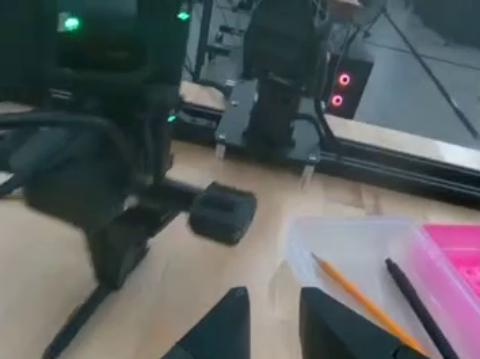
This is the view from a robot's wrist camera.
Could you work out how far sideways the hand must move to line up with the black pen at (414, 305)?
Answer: It's 5.6 inches right.
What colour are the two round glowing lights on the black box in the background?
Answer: Pinkish red
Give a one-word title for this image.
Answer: Workbench
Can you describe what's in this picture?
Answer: A robot's wrist camera looks over a wooden table with black robotic equipment on the left and, on the right, a clear bin holding two long thin writing tools next to a bright pink bin.
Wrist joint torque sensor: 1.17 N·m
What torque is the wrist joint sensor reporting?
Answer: 1.17 N·m
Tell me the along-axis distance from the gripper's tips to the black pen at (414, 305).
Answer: Approximately 9.3 inches.
